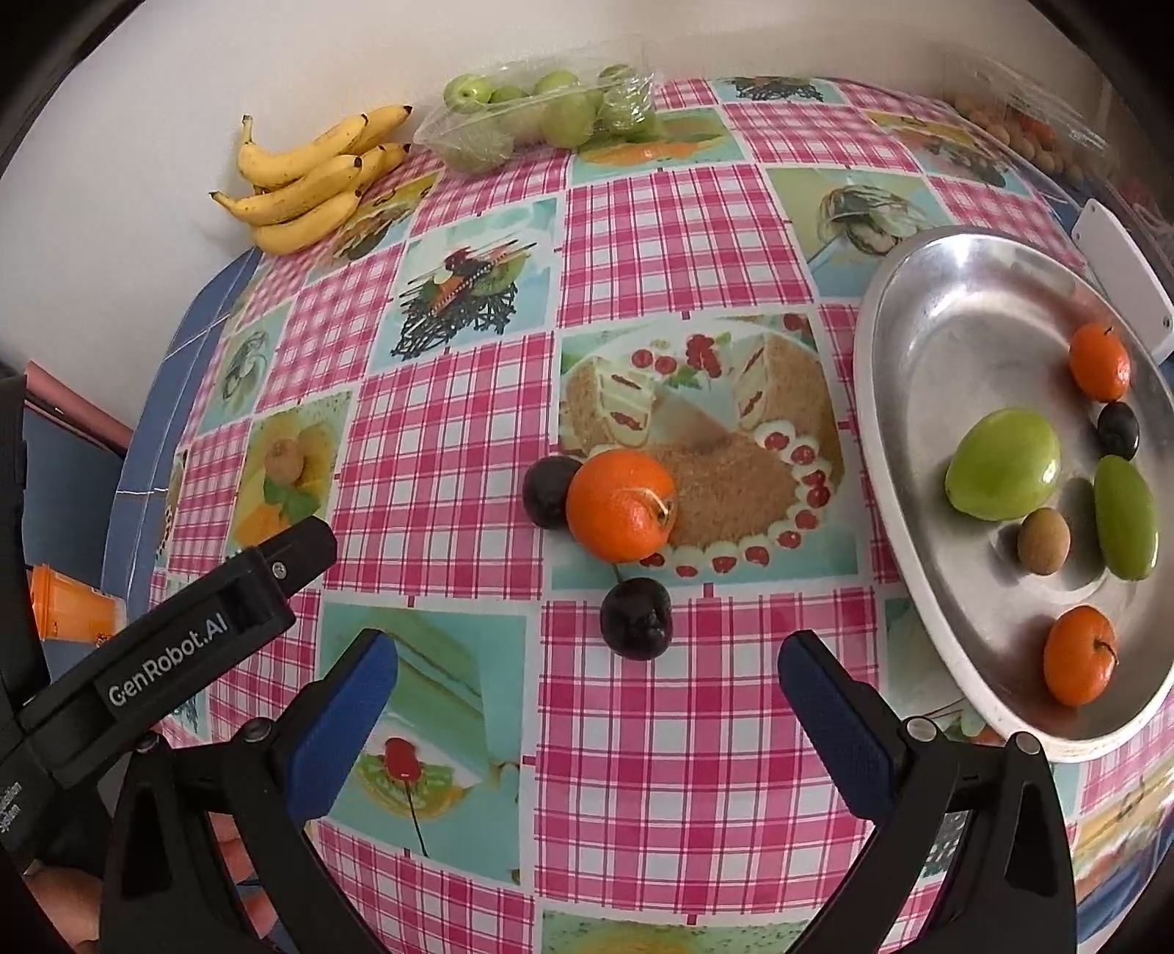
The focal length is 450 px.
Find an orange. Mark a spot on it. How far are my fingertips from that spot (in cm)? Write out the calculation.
Where the fingertips would meet: at (588, 628), depth ≈ 12.9 cm
Orange: at (621, 498), depth ≈ 13.7 cm
Ahead = object depth - fingertip depth = 13.7 - 12.9 = 0.8 cm
Right of the fingertips ≈ 1.0 cm
Down from the fingertips ≈ -3.8 cm
Total distance = √(ahead² + right² + down²) = √(0.8² + 1.0² + (-3.8)²) = 4.0 cm
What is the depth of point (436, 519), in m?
0.195
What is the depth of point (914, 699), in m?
0.118
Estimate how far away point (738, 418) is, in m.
0.169
